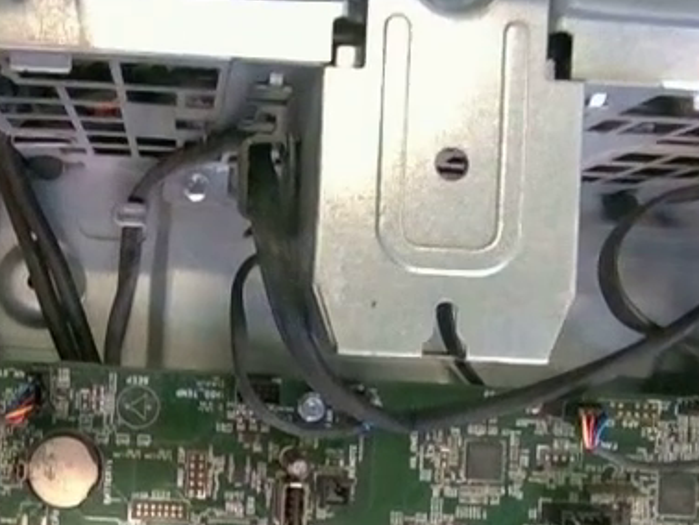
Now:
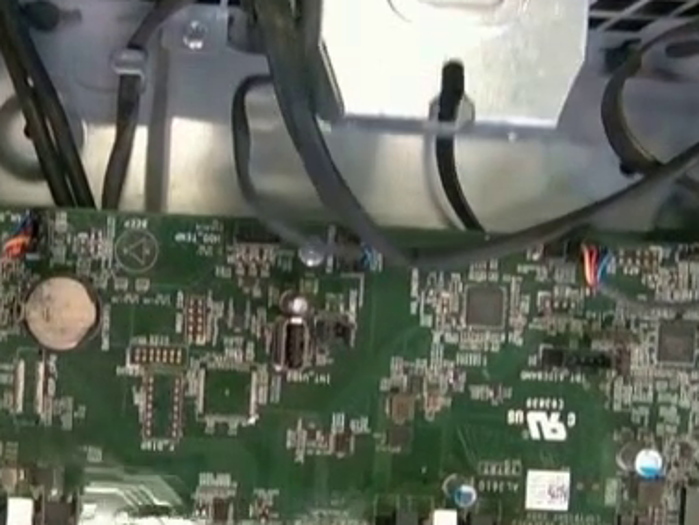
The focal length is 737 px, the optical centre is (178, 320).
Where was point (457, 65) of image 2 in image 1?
[449, 305]
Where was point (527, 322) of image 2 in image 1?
[527, 476]
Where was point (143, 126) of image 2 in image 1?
[145, 274]
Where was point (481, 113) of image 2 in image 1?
[473, 352]
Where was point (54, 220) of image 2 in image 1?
[57, 377]
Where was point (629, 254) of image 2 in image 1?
[628, 407]
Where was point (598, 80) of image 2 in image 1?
[597, 225]
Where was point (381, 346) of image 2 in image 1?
[381, 501]
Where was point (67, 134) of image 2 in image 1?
[69, 283]
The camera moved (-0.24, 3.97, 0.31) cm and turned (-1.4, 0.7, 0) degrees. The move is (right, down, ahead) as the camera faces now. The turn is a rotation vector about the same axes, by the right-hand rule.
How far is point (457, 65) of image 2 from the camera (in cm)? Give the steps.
Same point in image 1: (449, 305)
Lens distortion: small
Without the rotation = (449, 305) rotated by (1.4, -0.7, 0) degrees = (439, 287)
Parallax in y = 287 - 65 = 222 px
Pixels from centre = 287 - 320 = -33 px
Depth = (focal length * move down - pixels from centre * move ahead) / parallax = (737 * 3.97 - (-33) * 0.31) / 222 = (2925.89 - (-10.23)) / 222 = 2936.12 / 222 = 13.2 cm
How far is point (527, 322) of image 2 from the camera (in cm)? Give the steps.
Same point in image 1: (527, 476)
Lens distortion: small
Without the rotation = (527, 476) rotated by (1.4, -0.7, 0) degrees = (514, 456)
Parallax in y = 456 - 322 = 134 px
Pixels from centre = 456 - 320 = 136 px
Depth = (focal length * move down - pixels from centre * move ahead) / parallax = (737 * 3.97 - 136 * 0.31) / 134 = (2925.89 - 42.16) / 134 = 2883.73 / 134 = 21.5 cm
